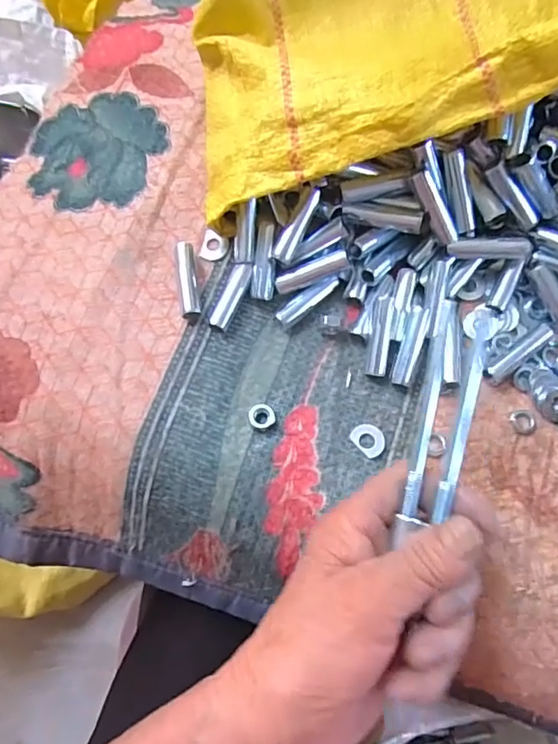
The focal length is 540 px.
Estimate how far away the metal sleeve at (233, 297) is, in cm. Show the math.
Edges: (246, 264), (217, 328)
Actual span: about 3.9 cm
Span in the image = sqrt((246 - 217)^2 + (328 - 264)^2) = 70 px
Distance = focal length * actual span / span in the image = 540 * 3.9 / 70 = 30.1 cm
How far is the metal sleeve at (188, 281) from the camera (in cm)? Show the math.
Edges: (183, 241), (192, 320)
Actual span: about 4.4 cm
Span in the image = sqrt((192 - 183)^2 + (320 - 241)^2) = 80 px
Distance = focal length * actual span / span in the image = 540 * 4.4 / 80 = 29.7 cm
